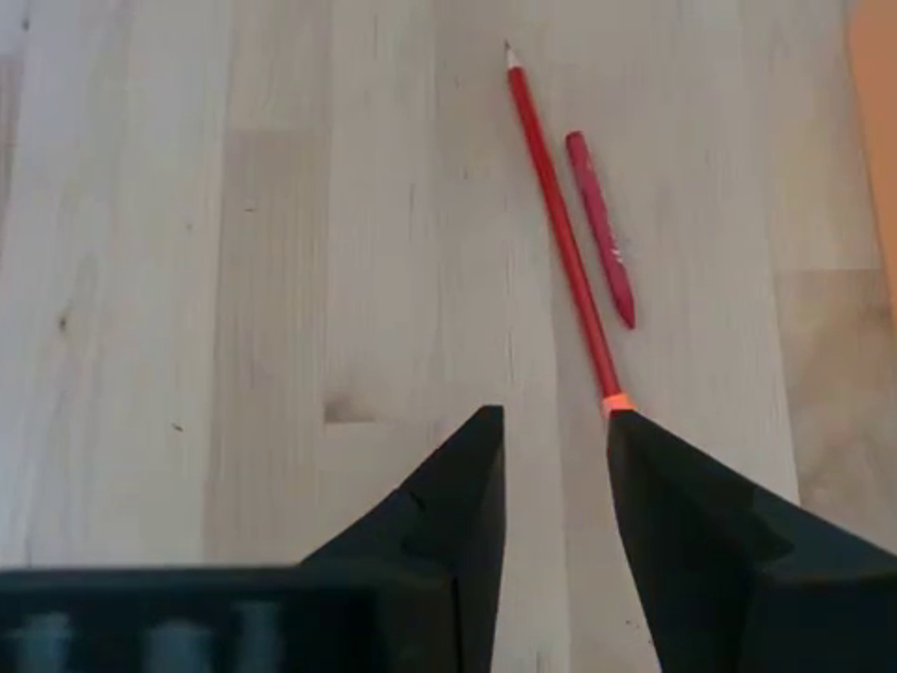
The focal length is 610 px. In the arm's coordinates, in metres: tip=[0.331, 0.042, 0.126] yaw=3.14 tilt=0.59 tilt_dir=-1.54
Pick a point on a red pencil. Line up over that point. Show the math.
Red pencil: pixel (559, 236)
Spot straight below the gripper: (536, 459)
Error right in the image ≈ 0.011 m
Error up in the image ≈ 0.092 m
Image right, in the arm's axes = (cos(yaw), sin(yaw)) = (cos(3.14), sin(3.14)) = (-1.000, 0.002)
Image up, in the arm's axes = (-sin(yaw), cos(yaw)) = (-0.002, -1.000)
Move = error right × image right + error up × image up = 0.011 × (-1.000, 0.002) + 0.092 × (-0.002, -1.000) = (-0.011, -0.092) m
Target = tip + move = (0.331, 0.042) + (-0.011, -0.092) = (0.320, -0.050) m
Length of the move = √((-0.011)² + (-0.092)²) = 0.093 m
Lined up before the move (within 0.02 m)? 0.093 ≥ 0.02, so no
